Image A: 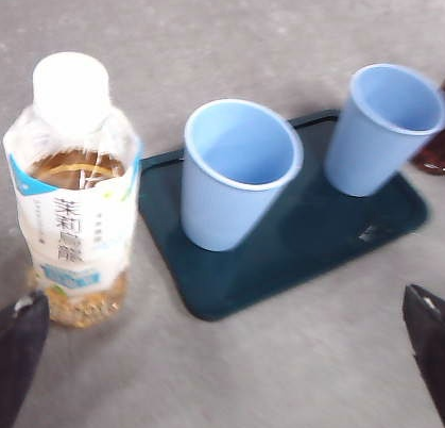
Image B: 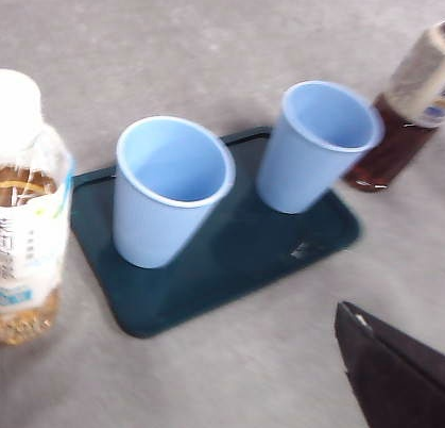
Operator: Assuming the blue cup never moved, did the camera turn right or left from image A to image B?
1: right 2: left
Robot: 1
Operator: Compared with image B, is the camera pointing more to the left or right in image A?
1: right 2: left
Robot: 2
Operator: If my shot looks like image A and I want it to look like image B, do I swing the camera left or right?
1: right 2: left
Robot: 1
